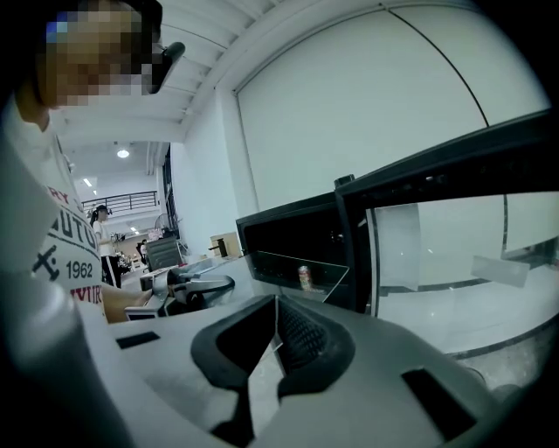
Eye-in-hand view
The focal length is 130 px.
[request] Checking: how far is point <319, 187> from my camera right now?
[A] 32 in [B] 18 in
[reply] A
[request] Who's closer to the camera, point <371, 276> or point <299, 338>?
[A] point <371, 276> [B] point <299, 338>
[reply] B
[request] Estimate the distance from the camera to point <185, 243>.
[A] 87 in [B] 131 in [C] 295 in [D] 197 in
[reply] A
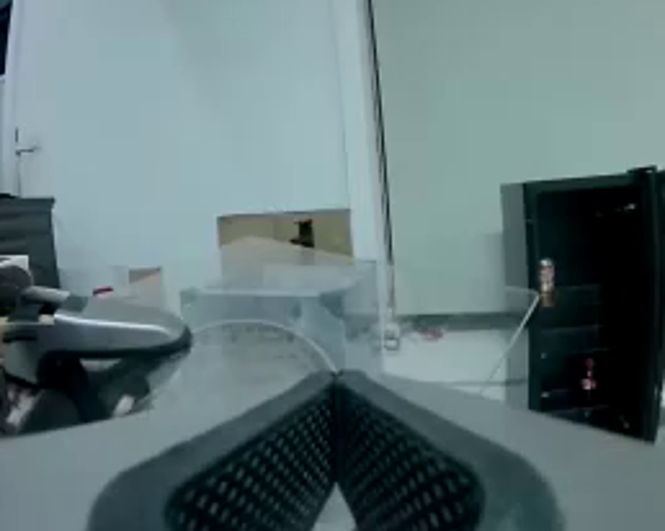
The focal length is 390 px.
[request] Checking: how far is the fridge seen at <583, 287> from my camera right now?
[A] 40 in [B] 74 in [C] 22 in
[reply] A
[request] Who's closer to the camera, point <400, 501> or point <382, 96>?
[A] point <400, 501> [B] point <382, 96>
[reply] A
[request] Estimate the distance from the camera to point <424, 104>.
[A] 95 in [B] 56 in
[reply] B
